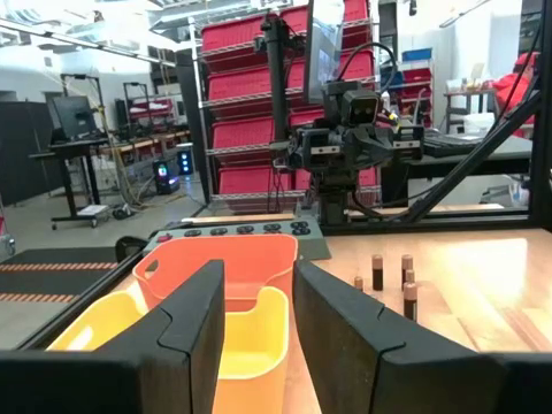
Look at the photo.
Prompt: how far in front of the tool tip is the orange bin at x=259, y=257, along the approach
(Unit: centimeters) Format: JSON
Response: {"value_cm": 39.6}

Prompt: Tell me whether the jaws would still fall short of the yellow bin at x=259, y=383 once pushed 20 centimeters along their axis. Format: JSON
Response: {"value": false}

